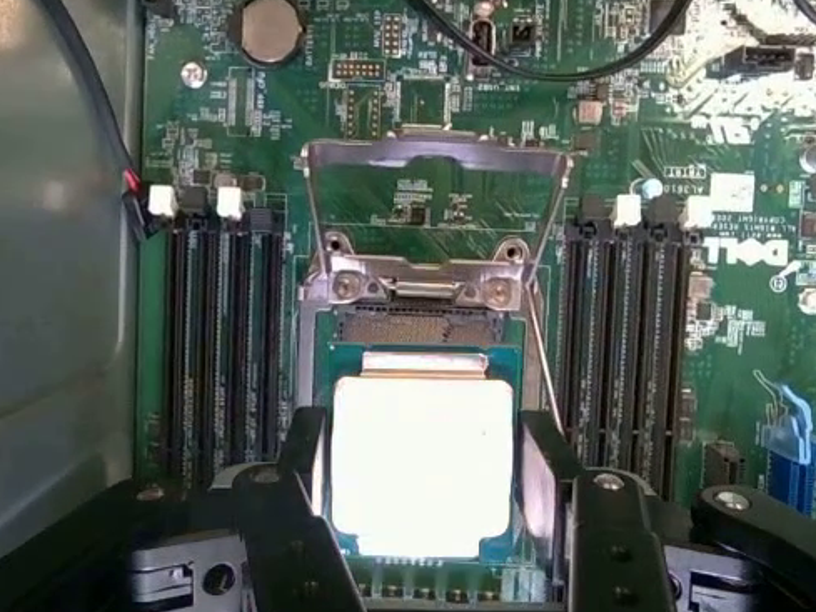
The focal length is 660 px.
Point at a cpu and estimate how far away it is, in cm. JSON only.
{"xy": [424, 466], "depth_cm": 13.8}
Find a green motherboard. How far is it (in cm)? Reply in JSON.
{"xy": [389, 87], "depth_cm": 20.7}
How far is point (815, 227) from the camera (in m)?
0.201
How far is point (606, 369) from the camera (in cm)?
20.4
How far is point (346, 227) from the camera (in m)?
0.209
